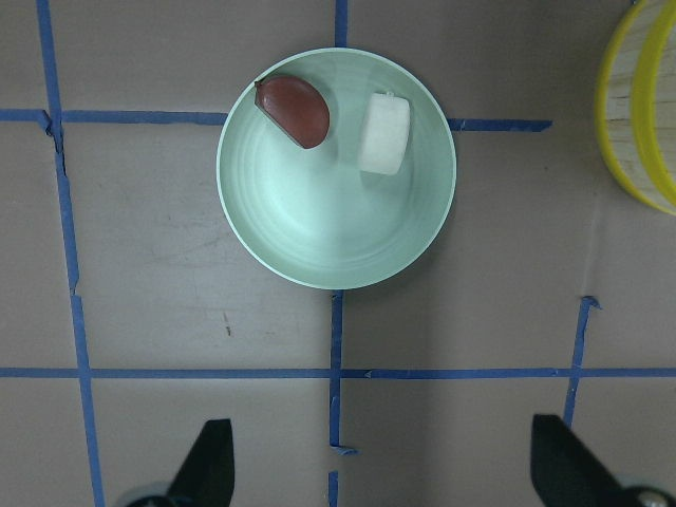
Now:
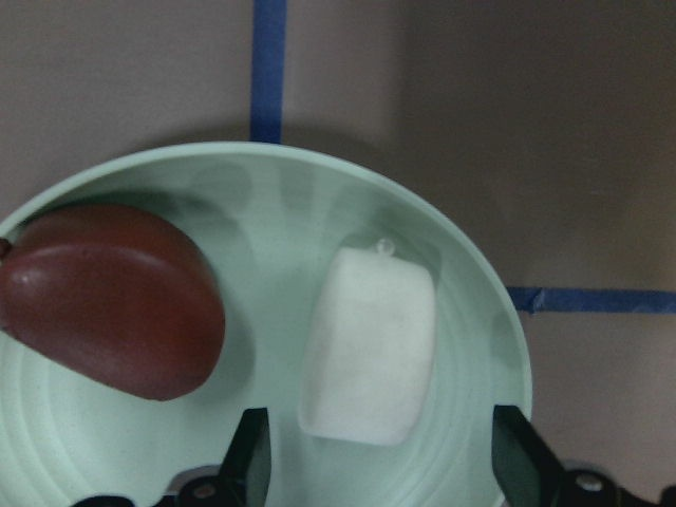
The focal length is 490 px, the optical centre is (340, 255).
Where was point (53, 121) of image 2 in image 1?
[262, 52]
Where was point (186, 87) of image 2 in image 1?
[311, 36]
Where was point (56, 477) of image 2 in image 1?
[256, 207]
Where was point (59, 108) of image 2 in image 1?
[264, 47]
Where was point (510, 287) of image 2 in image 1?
[449, 119]
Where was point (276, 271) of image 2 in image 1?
[346, 111]
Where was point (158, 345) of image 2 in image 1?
[308, 121]
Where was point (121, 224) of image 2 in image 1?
[295, 78]
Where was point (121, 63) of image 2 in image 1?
[287, 29]
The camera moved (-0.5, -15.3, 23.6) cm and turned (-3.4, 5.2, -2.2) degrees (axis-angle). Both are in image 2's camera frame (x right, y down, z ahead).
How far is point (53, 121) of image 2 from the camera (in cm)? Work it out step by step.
Match in image 1: (262, 52)
Lens distortion: small
Corrected for the turn = (262, 52) rotated by (3.4, -5.2, 2.2) degrees = (222, 9)
Parallax in x = 222 - 53 = 169 px
Pixels from centre = 222 - 340 = -118 px
Depth = (focal length · move right - pixels from centre · move ahead) / parallax = (490 · (-0.5) - (-118) · 23.6) / 169 = (-245 - (-2784.8)) / 169 = 2539.8 / 169 = 15.0 cm
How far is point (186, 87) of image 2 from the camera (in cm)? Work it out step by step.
Match in image 1: (311, 36)
Lens distortion: small
Corrected for the turn = (311, 36) rotated by (3.4, -5.2, 2.2) degrees = (274, -4)
Parallax in y = -4 - 87 = -91 px
Pixels from centre = -4 - 255 = -259 px
Depth = (focal length · move down - pixels from centre · move ahead) / parallax = (490 · (-15.3) - (-259) · 23.6) / (-91) = (-7497 - (-6112.4)) / (-91) = -1384.6 / (-91) = 15.2 cm
